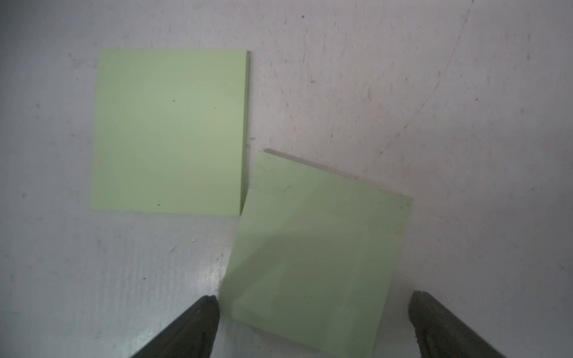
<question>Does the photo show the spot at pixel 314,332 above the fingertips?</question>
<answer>no</answer>
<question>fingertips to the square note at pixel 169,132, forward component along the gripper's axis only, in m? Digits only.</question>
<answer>0.039</answer>
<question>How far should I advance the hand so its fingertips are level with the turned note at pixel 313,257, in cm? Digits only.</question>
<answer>1.0</answer>
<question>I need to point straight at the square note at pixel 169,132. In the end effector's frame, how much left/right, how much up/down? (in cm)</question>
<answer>left 6.9, then up 6.5</answer>
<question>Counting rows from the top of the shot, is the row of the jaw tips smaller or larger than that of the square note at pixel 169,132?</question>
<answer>larger</answer>
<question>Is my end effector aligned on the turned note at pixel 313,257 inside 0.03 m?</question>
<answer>yes</answer>
